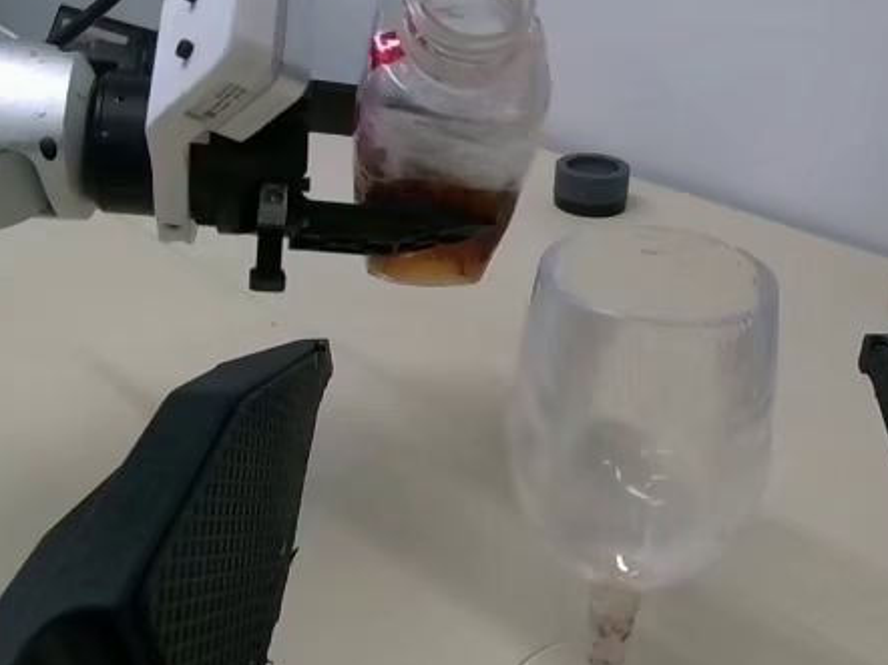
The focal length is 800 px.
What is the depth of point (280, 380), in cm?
8.5
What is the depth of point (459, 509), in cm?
35.1
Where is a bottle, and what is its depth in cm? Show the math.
Location: (451, 107)
Edge pixels: (359, 96), (539, 138)
Size in the image = √((539 − 359)² + (138 − 96)²) = 185 px
Physical size ≈ 5.8 cm
Depth = focal length × physical size ÷ size in the image = 800 × 5.8 ÷ 185 = 25.1 cm
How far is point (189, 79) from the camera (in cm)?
21.2
